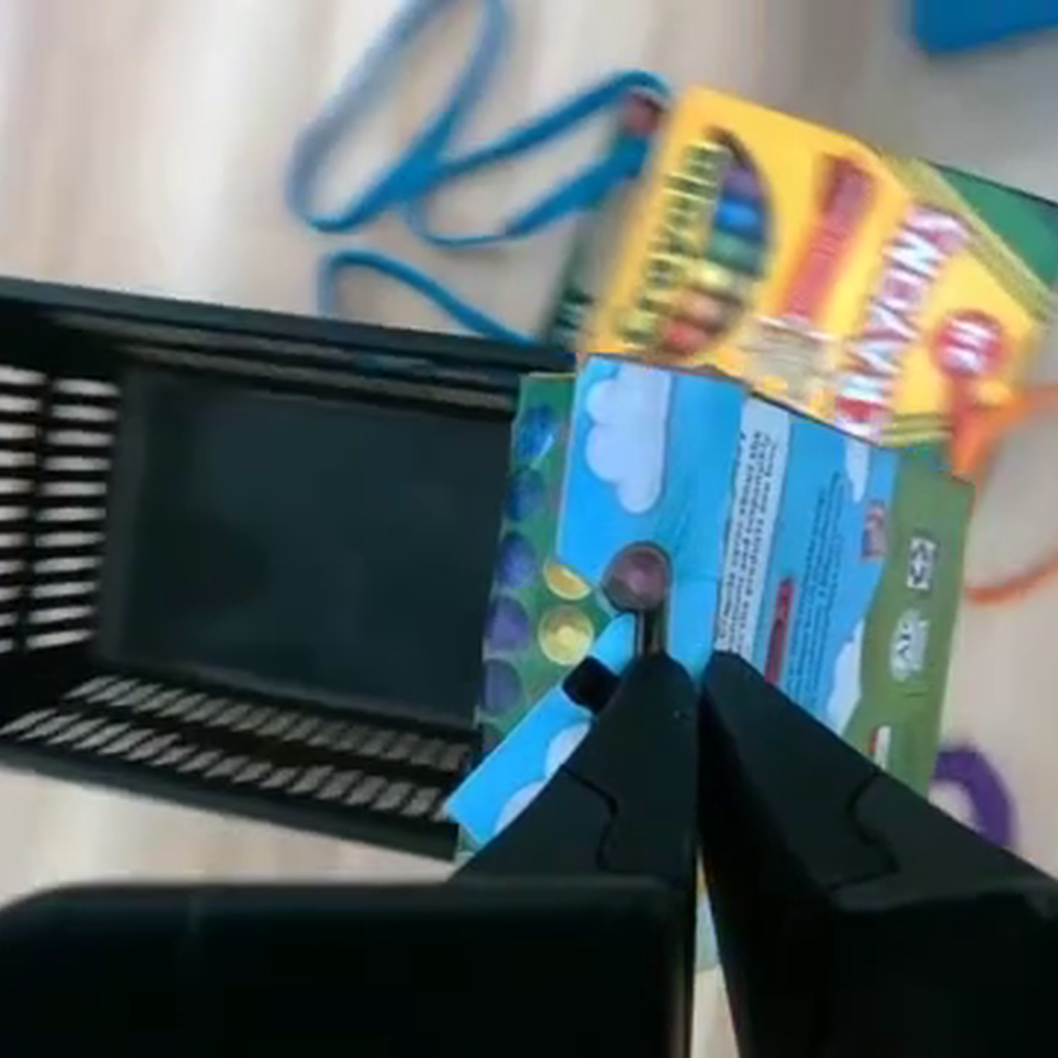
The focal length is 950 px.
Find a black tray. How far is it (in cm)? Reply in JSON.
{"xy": [204, 574], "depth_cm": 26.6}
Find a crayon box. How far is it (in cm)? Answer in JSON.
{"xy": [839, 280], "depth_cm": 21.5}
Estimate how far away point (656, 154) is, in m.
0.223
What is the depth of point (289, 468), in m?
0.261
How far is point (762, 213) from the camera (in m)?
0.218
